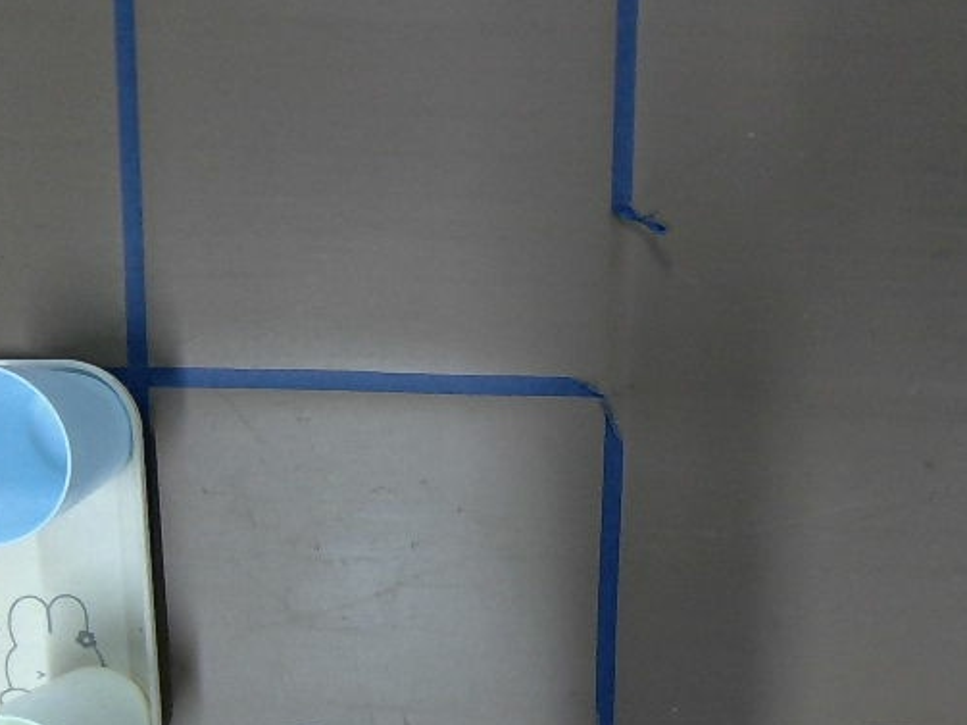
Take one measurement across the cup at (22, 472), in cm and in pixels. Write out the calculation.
Actual span ≈ 7.6 cm
Opposite edges: (22, 366), (22, 537)
Span in the image = 537 − 366 = 171 px
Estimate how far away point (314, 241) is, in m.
0.439
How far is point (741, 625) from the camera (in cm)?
46.4
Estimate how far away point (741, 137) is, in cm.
42.9
